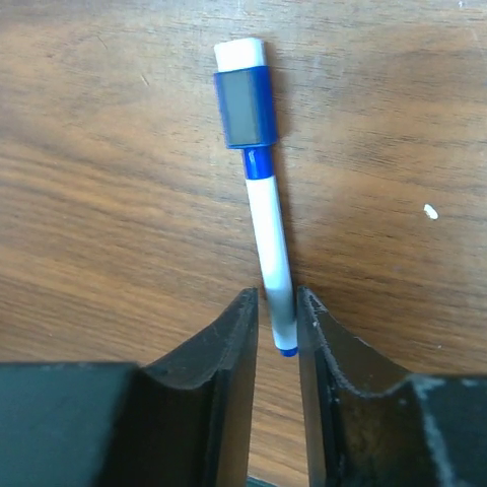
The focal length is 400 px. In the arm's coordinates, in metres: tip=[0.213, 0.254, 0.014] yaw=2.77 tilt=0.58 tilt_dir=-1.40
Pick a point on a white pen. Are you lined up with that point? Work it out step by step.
White pen: pixel (244, 86)
Where the gripper would land: (276, 297)
Error right in the picture ≈ -0.006 m
Error up in the picture ≈ 0.074 m
Picture right, in the arm's axes = (cos(yaw), sin(yaw)) = (cos(2.77), sin(2.77)) = (-0.932, 0.363)
Picture up, in the arm's axes = (-sin(yaw), cos(yaw)) = (-0.363, -0.932)
Move = error right × picture right + error up × picture up = -0.006 × (-0.932, 0.363) + 0.074 × (-0.363, -0.932) = (-0.021, -0.071) m
New position = tip + move = (0.213, 0.254) + (-0.021, -0.071) = (0.192, 0.183) m
Length of the move = √((-0.021)² + (-0.071)²) = 0.074 m
Lined up (within 0.02 m)? 0.074 ≥ 0.02, so no
